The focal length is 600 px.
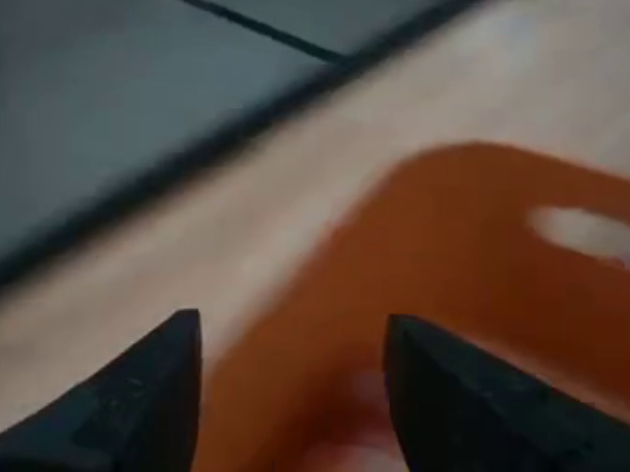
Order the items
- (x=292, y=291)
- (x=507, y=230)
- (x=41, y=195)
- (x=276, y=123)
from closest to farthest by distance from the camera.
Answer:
(x=292, y=291) < (x=507, y=230) < (x=276, y=123) < (x=41, y=195)

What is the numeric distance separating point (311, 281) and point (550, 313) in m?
0.14

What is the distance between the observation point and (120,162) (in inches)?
73.26

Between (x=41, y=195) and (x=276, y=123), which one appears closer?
(x=276, y=123)

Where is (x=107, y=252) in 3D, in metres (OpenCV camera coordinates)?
(-0.143, 0.011, 0.397)

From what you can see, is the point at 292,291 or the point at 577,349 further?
the point at 577,349

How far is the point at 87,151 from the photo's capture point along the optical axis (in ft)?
6.27

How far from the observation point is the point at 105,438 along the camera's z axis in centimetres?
5.9

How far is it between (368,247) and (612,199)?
0.10m

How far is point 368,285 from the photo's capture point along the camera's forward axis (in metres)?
0.28

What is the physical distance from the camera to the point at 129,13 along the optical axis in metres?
2.67

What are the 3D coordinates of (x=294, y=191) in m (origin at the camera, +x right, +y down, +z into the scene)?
(-0.016, -0.032, 0.434)

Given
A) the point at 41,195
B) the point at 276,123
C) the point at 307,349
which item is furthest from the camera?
the point at 41,195

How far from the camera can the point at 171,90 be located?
2.17 metres

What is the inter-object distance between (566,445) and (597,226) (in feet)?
1.22

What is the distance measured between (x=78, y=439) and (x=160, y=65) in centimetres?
244.1

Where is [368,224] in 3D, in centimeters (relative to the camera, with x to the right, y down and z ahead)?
(2.2, -0.5, 25.8)

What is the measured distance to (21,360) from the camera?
0.34m

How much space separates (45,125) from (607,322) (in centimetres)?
211.8

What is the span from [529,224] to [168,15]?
104.72 inches

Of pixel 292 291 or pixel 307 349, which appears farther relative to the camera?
pixel 307 349

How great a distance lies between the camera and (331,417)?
0.29m

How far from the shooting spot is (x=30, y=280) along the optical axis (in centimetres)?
38.1
